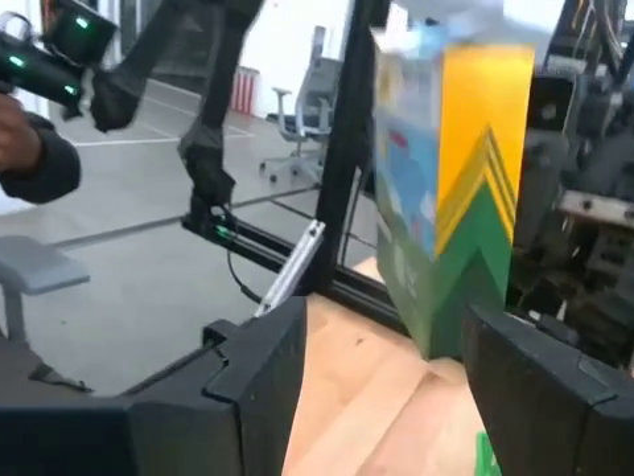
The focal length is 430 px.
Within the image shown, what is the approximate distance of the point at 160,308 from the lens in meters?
1.913

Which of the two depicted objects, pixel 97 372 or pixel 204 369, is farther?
pixel 97 372

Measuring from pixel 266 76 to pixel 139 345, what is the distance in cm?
384.6

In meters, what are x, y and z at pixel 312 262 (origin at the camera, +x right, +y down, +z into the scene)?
(-0.005, 0.034, 0.598)

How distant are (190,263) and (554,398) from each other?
2.352m

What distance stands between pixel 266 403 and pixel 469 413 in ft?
1.451

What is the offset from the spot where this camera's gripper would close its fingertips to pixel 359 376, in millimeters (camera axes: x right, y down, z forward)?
(29, 135, 366)

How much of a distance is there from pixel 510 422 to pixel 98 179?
3.495 m

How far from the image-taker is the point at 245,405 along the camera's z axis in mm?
61

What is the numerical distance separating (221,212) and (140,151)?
3.517 m

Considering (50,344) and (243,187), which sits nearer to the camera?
(50,344)

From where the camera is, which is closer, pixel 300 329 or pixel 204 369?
pixel 204 369

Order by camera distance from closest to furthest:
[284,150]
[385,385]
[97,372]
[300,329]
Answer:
1. [300,329]
2. [385,385]
3. [97,372]
4. [284,150]

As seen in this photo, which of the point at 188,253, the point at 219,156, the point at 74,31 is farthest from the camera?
the point at 188,253

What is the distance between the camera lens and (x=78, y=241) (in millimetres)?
2340

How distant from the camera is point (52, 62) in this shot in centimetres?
51.7

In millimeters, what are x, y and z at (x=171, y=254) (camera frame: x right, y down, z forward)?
(-778, 89, 2359)

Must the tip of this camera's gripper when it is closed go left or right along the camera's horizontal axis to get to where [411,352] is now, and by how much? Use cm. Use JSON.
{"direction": "right", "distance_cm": 10.0}

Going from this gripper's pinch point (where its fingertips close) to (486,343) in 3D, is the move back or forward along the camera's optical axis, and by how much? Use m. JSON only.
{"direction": "back", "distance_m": 0.022}

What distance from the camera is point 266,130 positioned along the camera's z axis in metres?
4.955

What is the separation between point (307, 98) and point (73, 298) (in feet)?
7.947

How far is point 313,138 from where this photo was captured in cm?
371.5

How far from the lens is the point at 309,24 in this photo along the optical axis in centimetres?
437.0

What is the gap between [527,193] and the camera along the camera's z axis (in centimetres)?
21.9

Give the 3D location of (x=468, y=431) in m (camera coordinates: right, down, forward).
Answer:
(0.155, 0.198, 0.421)

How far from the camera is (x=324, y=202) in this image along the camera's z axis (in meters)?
0.577

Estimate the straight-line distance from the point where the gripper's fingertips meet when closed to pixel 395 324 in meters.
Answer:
0.473
